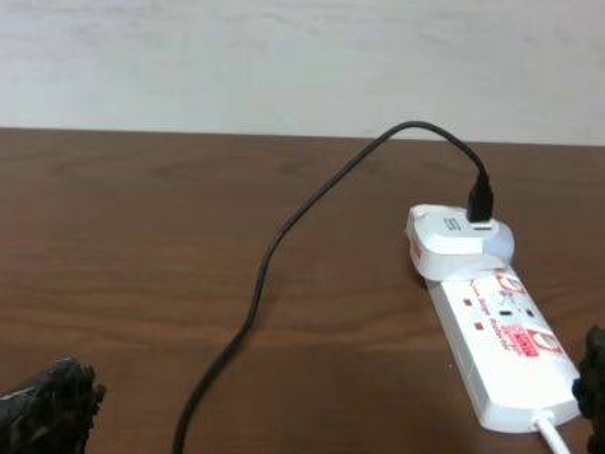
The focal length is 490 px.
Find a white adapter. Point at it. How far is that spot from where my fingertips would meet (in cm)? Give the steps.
Where the fingertips would meet: pixel (316, 391), depth ≈ 9.5 cm
White adapter: pixel (519, 371), depth ≈ 27.7 cm
Forward = object depth - fingertip depth = 27.7 - 9.5 = 18.2 cm
Right of the fingertips ≈ 11.5 cm
Down from the fingertips ≈ 5.6 cm
Distance = √(forward² + right² + down²) = √(18.2² + 11.5² + 5.6²) = 22.2 cm
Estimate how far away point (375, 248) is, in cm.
41.9
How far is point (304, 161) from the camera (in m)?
0.560
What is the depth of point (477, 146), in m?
0.625
